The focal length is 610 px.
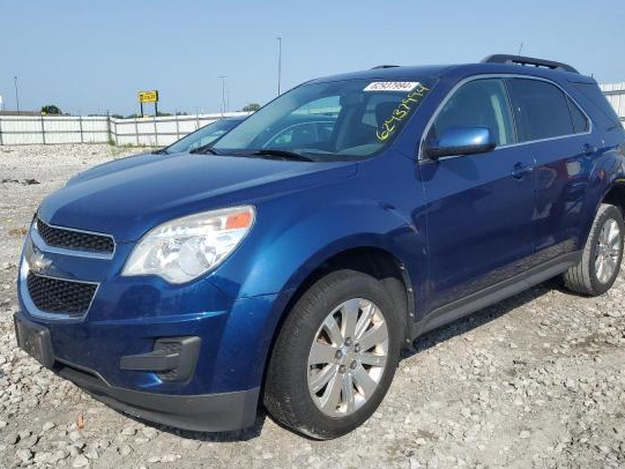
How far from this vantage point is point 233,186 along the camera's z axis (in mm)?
2758

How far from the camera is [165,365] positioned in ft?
8.02

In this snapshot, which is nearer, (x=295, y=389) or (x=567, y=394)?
(x=295, y=389)

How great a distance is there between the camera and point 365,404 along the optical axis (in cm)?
299

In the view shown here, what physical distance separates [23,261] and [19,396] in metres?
0.81

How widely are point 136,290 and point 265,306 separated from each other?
0.51m

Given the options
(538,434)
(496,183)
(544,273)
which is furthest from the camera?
(544,273)

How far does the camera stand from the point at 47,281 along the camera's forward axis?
2774 millimetres

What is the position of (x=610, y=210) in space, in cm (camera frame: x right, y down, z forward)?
(243, -19, 493)

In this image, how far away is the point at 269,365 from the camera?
2.66 m

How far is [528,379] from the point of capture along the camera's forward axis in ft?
11.8

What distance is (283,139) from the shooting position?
12.1 feet

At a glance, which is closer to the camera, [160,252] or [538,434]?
[160,252]

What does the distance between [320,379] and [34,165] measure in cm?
2146

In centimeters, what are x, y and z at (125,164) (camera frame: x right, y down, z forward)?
(-120, -45, 396)

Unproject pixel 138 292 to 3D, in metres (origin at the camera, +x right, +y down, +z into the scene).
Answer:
(-0.69, 0.23, 2.44)

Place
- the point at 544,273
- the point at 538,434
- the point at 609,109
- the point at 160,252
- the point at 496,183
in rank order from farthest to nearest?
the point at 609,109, the point at 544,273, the point at 496,183, the point at 538,434, the point at 160,252

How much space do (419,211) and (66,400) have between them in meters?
2.15

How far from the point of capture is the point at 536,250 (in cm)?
407

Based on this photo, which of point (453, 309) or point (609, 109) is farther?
point (609, 109)

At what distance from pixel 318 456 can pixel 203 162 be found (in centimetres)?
166

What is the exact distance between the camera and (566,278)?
495 centimetres

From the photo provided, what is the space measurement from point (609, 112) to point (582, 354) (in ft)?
7.40
